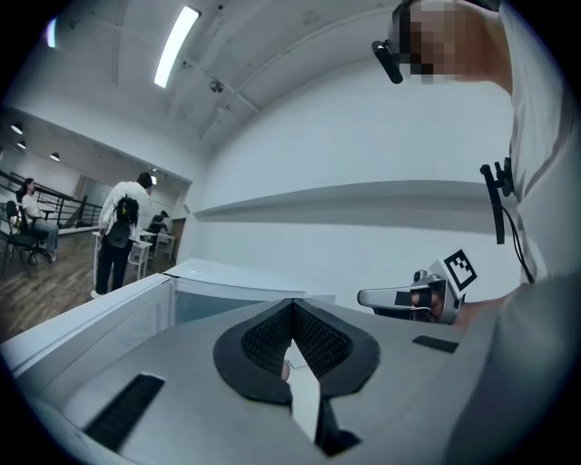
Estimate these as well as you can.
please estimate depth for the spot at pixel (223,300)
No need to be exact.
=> 1 foot
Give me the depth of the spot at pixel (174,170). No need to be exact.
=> 7 feet
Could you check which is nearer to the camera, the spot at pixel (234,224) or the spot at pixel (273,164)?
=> the spot at pixel (273,164)
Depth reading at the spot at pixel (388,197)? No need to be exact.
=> 2 feet
